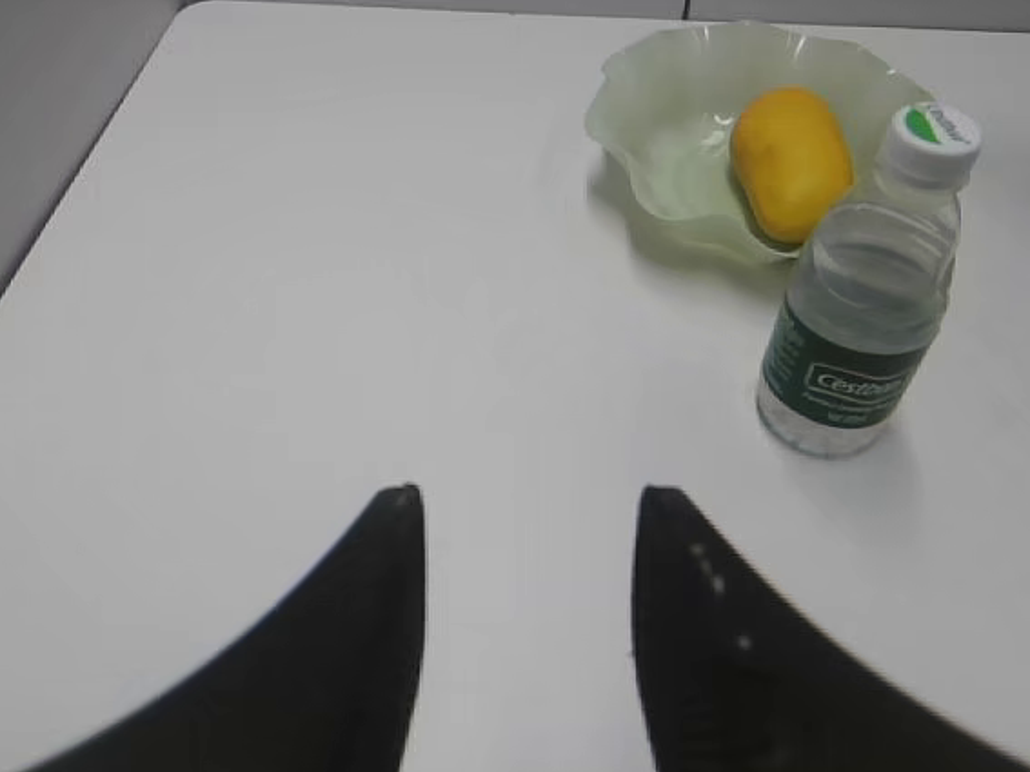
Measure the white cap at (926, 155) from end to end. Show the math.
Actual size ≈ 3.1 cm
Endpoints: (915, 184), (946, 106)
Size in the image = √((946 - 915)² + (184 - 106)²) = 84 px
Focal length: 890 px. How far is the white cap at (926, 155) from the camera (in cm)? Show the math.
Distance from the camera = focal length · actual size / size in the image = 890 · 3.1 / 84 = 32.8 cm
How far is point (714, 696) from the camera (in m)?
0.08
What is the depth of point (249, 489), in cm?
40.2
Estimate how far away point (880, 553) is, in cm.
38.9
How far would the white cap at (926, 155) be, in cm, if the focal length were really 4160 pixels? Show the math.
Distance from the camera = focal length · actual size / size in the image = 4160 · 3.1 / 84 = 153.5 cm
